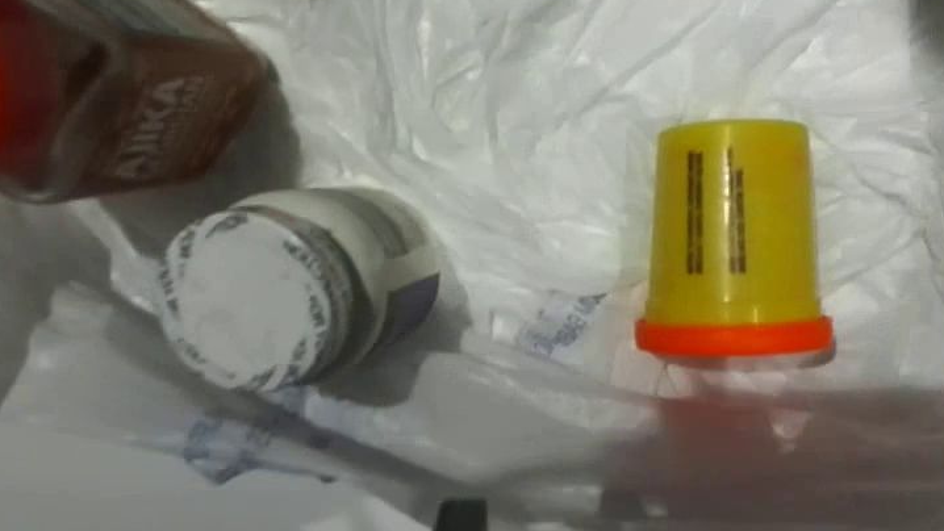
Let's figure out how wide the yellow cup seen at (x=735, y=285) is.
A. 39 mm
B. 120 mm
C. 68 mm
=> A.
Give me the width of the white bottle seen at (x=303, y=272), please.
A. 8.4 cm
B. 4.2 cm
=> B.
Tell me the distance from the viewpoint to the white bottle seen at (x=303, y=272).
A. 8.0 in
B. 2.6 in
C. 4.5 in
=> A.
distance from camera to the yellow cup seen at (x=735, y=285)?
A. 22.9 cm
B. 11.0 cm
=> A.
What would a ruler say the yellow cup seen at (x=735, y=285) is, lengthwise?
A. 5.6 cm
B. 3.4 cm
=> A.
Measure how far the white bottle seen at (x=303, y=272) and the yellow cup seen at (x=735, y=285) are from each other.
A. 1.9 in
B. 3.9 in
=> B.
